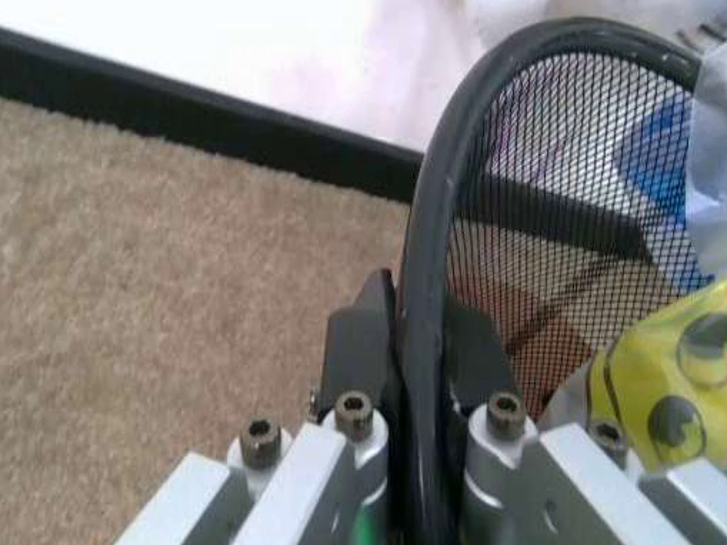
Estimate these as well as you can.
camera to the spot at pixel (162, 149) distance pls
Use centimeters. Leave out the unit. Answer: 40.0
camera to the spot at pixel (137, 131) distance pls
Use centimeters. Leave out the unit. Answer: 39.6
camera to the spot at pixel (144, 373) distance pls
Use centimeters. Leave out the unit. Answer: 32.0
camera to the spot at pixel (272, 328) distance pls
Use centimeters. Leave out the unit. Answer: 36.8
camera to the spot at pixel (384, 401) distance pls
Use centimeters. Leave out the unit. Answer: 9.6
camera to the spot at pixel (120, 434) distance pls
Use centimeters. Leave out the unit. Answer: 29.9
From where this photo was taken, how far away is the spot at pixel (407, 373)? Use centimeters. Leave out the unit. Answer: 10.2
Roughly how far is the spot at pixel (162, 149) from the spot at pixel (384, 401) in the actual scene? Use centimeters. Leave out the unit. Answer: 36.6
